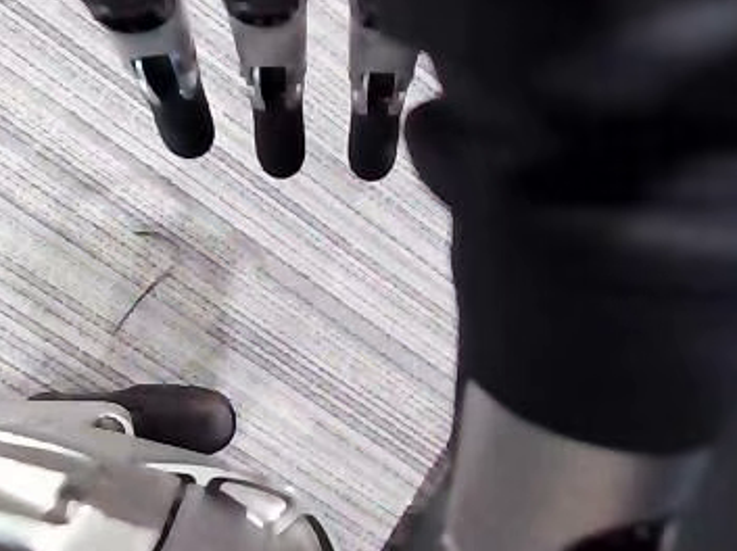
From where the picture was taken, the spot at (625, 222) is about 58 mm away.
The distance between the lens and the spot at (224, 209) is 595 mm.
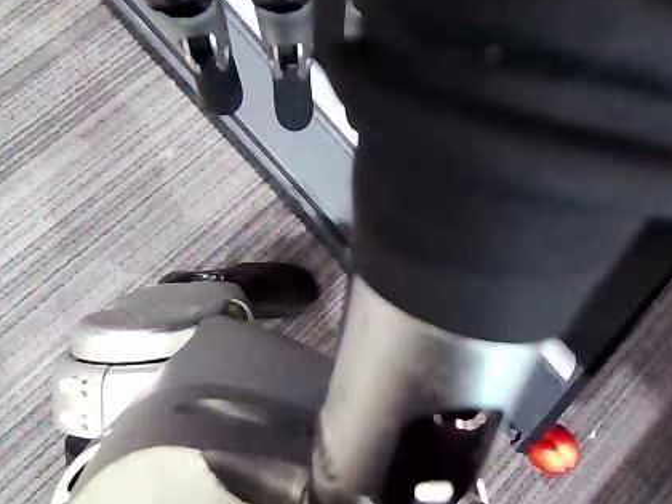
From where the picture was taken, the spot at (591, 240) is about 64 mm away.
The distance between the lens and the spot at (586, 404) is 633 mm.
